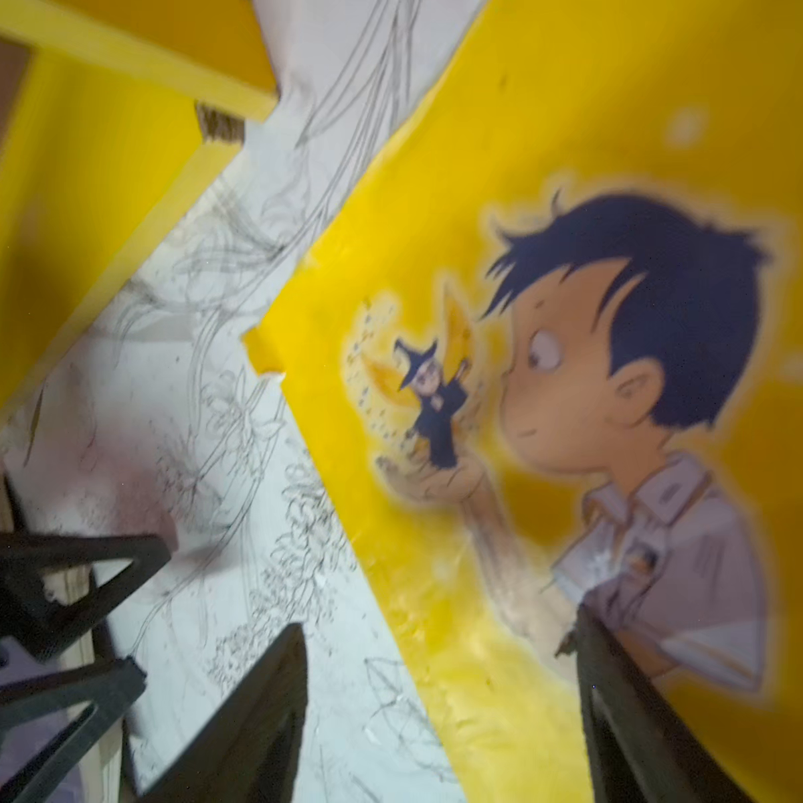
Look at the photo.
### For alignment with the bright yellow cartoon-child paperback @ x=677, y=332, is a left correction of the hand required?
no

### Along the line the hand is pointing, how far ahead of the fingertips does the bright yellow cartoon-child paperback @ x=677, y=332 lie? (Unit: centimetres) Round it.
~1 centimetre

